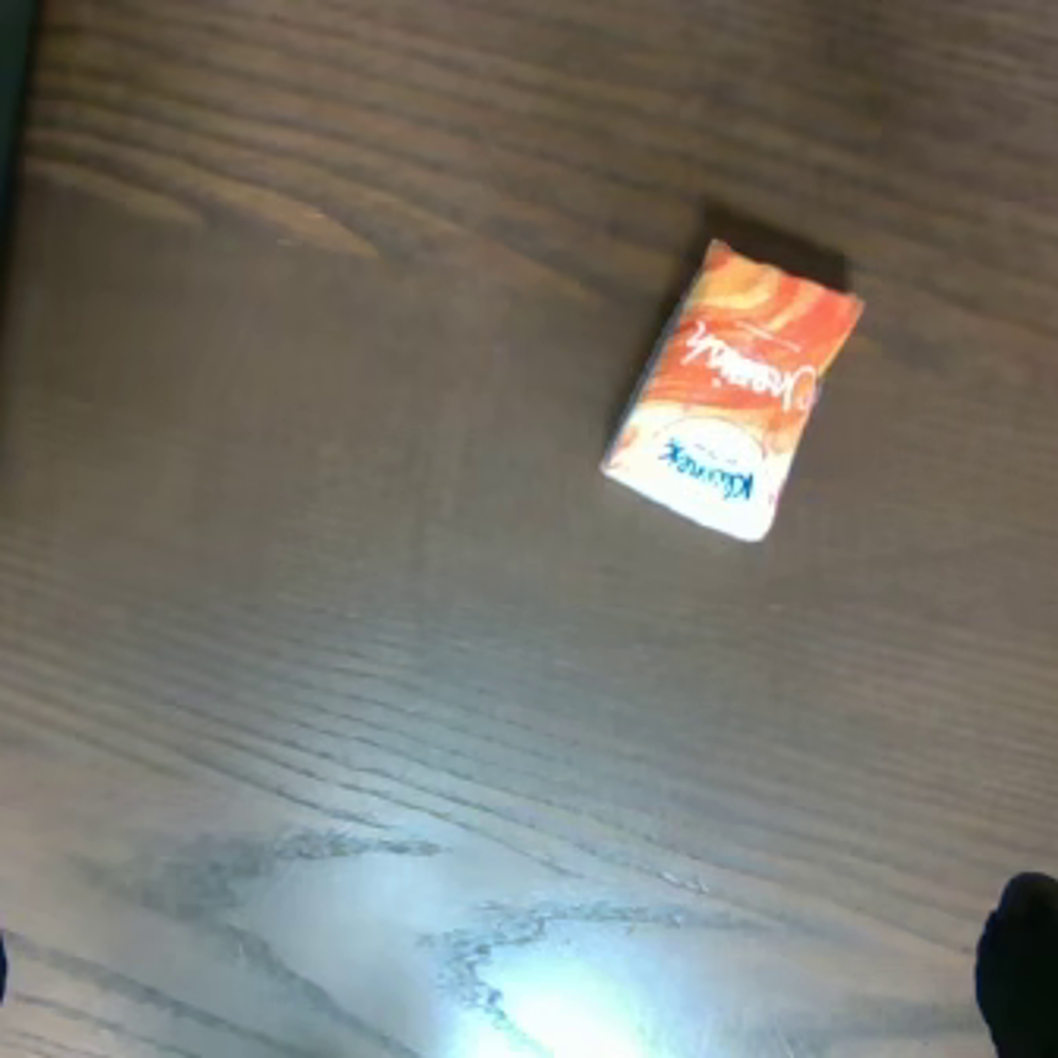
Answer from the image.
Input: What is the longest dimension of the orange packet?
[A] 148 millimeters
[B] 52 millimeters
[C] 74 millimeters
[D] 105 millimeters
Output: C
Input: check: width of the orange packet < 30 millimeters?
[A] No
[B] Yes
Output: A
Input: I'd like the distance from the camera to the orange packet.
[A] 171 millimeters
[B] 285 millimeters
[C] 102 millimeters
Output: B
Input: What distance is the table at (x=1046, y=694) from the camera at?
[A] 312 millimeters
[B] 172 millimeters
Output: A
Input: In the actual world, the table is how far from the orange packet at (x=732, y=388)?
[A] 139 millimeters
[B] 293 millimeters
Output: A
